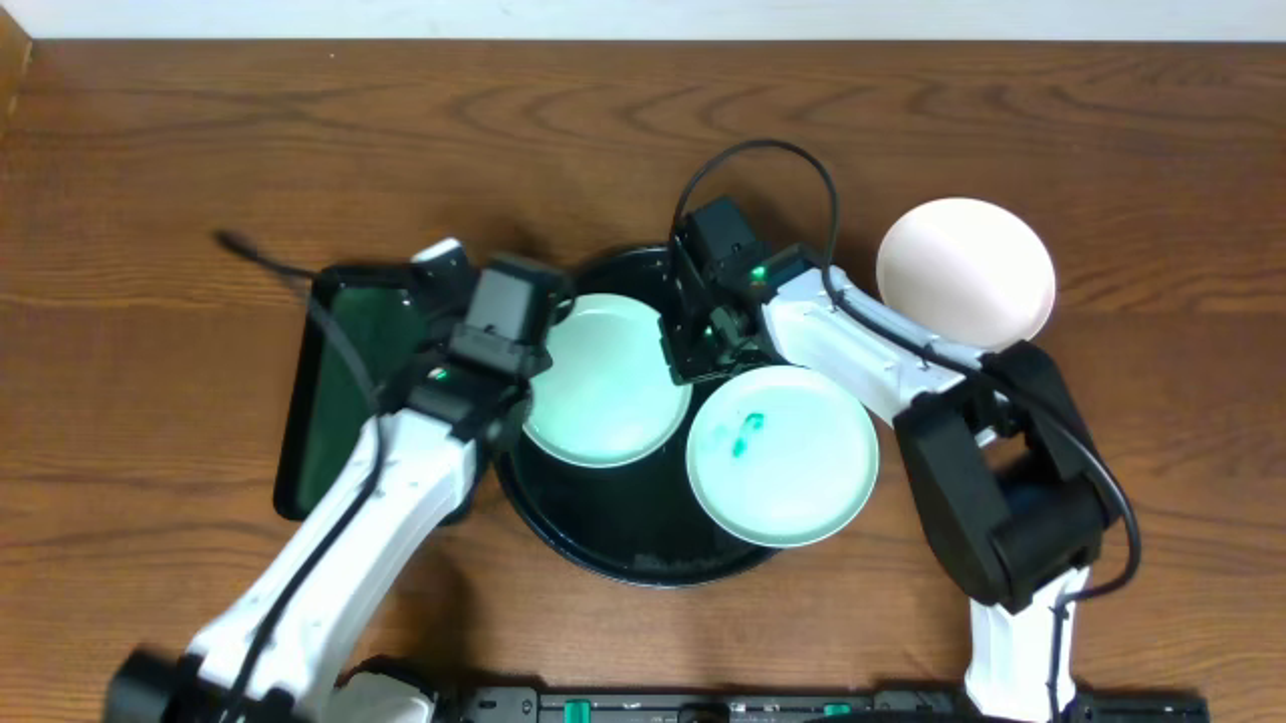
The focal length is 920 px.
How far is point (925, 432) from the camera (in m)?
0.49
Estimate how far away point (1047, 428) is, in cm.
50.2
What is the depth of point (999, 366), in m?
0.51
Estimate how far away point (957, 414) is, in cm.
49.6
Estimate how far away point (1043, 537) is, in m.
0.50
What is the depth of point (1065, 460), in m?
0.50
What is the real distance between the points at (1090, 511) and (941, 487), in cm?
8.9
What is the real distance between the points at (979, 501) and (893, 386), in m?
0.08
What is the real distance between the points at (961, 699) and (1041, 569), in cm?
25.5
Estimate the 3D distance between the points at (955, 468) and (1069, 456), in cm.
6.9
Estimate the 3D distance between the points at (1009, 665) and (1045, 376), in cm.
21.8
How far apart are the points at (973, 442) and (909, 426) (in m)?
0.03
